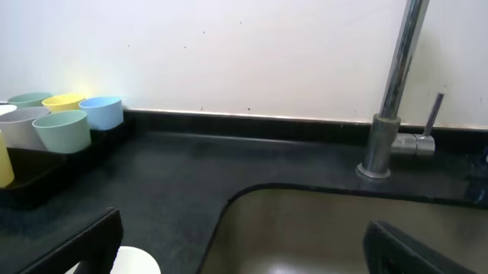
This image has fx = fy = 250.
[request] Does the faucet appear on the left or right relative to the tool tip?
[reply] Right.
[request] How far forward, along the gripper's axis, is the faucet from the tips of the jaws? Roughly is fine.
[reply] Roughly 238 millimetres.
